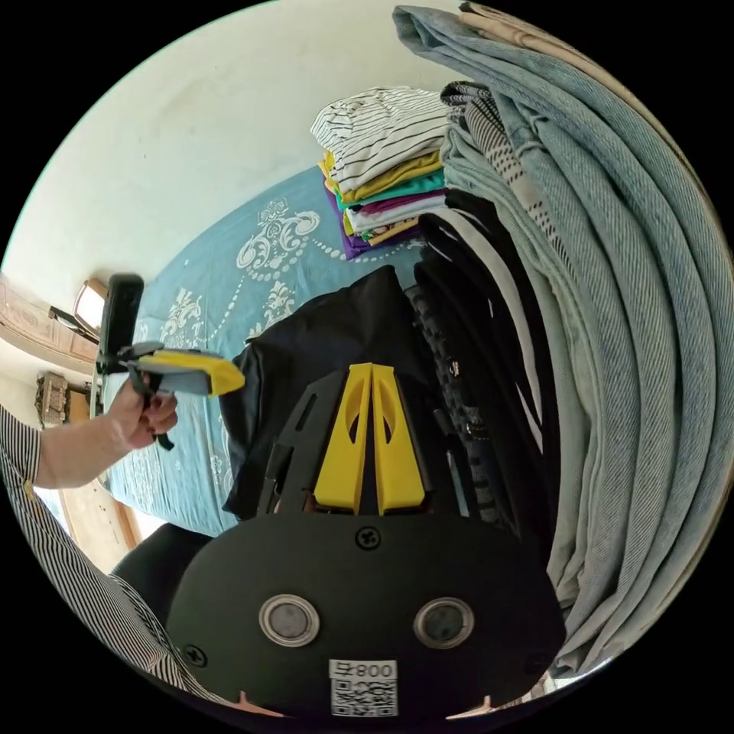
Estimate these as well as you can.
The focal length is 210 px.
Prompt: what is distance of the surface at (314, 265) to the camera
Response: 412 millimetres.

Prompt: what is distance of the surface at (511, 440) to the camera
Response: 134 millimetres.

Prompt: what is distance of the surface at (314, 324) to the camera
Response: 307 millimetres.

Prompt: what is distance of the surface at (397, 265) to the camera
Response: 359 millimetres.

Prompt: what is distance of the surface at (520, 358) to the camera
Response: 116 millimetres.

